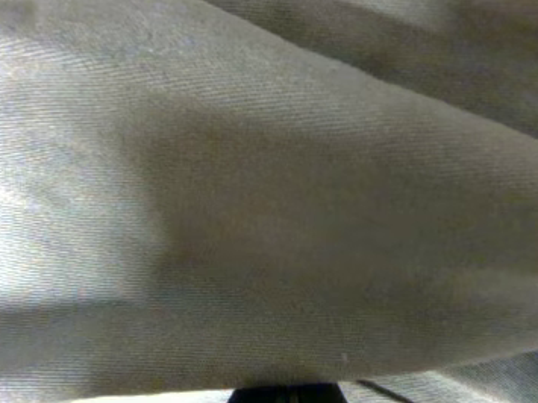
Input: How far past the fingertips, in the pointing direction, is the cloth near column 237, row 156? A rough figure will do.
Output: The cloth near column 237, row 156: 1 centimeter.
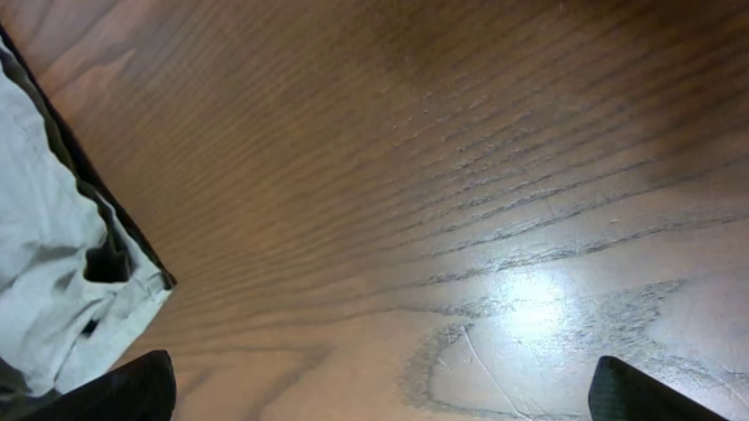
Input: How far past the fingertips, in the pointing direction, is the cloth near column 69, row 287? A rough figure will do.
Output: The cloth near column 69, row 287: 19 centimeters.
